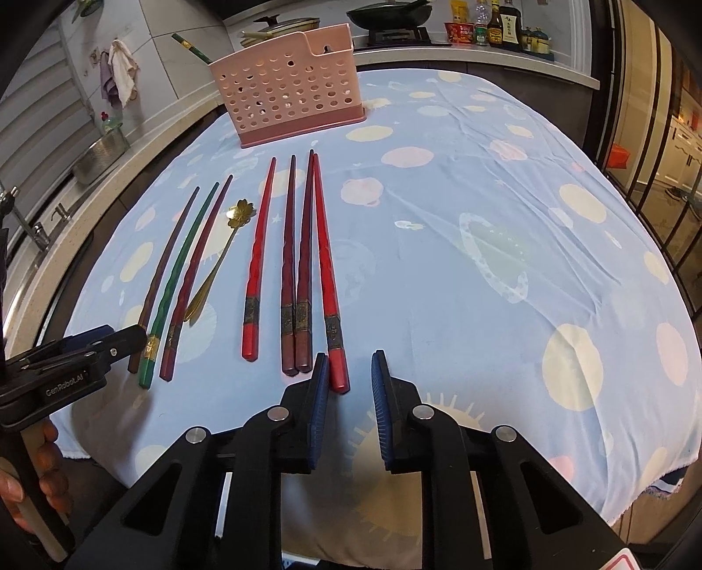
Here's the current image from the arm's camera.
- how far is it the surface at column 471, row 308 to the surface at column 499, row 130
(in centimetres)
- 26.1 centimetres or so.
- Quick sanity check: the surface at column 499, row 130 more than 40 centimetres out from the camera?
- no
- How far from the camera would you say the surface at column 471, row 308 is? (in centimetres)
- About 13.2 centimetres from the camera.
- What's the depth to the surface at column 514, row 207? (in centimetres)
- Roughly 16.9 centimetres.
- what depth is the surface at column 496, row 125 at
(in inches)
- It's roughly 10.1 inches from the lens.
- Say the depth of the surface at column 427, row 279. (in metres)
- Depth: 0.147 metres.
